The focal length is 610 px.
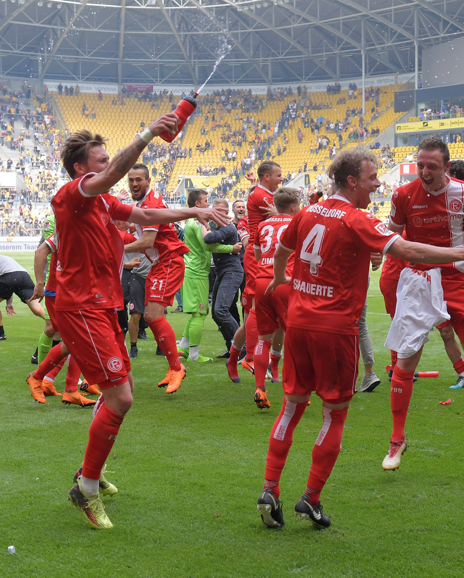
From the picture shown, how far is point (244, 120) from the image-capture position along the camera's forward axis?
47500 millimetres

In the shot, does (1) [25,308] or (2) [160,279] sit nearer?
(2) [160,279]

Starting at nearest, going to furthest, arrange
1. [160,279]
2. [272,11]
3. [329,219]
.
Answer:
1. [329,219]
2. [160,279]
3. [272,11]

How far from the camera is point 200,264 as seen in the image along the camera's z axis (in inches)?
323

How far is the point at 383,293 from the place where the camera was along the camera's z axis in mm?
6328

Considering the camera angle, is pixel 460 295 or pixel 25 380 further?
pixel 25 380

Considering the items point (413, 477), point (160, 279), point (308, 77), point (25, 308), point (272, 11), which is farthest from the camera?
point (308, 77)

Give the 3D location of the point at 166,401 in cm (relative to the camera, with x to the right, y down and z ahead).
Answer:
(-65, 112, 607)

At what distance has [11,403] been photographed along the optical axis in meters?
5.97

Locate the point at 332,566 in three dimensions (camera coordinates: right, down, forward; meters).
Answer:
(0.47, 1.29, 2.84)

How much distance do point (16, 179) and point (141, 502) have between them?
131 ft

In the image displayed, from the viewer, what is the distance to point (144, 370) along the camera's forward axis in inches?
299

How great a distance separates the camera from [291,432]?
332cm

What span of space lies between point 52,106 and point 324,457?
159ft

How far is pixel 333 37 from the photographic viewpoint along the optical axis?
44.1 meters

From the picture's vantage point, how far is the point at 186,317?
12.6 m

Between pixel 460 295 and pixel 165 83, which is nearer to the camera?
pixel 460 295

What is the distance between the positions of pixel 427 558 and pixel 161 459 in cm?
201

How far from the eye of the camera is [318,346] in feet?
10.4

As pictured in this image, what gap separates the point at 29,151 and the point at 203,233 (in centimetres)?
3905

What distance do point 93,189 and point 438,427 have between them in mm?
3513

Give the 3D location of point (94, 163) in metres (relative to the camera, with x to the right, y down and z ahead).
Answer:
(-0.77, -0.70, 3.44)

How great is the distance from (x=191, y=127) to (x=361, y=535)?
47010mm
